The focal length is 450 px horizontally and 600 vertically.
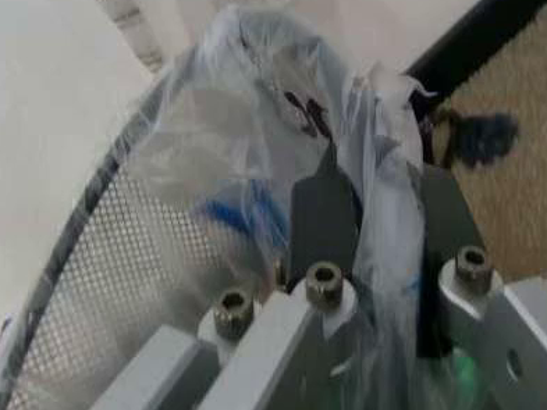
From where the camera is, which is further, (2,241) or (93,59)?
(2,241)

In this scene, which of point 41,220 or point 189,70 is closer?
point 189,70

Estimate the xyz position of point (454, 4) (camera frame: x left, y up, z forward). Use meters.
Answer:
(-0.177, 0.147, 0.418)

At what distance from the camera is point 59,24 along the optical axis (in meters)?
0.410

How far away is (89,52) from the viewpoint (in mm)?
425

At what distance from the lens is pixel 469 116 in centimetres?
43.8

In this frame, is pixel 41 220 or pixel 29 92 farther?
pixel 41 220

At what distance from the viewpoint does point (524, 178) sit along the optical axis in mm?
375

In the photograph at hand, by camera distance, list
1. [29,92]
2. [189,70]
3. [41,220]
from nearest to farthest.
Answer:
1. [189,70]
2. [29,92]
3. [41,220]

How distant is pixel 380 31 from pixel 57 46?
302mm

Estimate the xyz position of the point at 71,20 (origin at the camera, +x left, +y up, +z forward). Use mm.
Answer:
(179, 124, 409)

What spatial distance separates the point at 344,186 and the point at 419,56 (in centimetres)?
36.8

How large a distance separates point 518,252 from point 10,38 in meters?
0.461

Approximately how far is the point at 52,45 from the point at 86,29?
0.114 ft

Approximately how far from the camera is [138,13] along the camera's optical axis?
1.210 ft

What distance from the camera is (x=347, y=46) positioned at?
0.436 meters

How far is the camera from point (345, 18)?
420 mm

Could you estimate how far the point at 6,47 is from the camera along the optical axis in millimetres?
420

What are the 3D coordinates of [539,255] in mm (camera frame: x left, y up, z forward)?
(-211, -30, 343)

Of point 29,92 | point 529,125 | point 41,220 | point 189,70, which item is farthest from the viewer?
point 41,220

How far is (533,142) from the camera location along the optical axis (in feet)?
1.246

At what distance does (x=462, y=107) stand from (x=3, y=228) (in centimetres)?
51.4

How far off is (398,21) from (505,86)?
0.116 metres
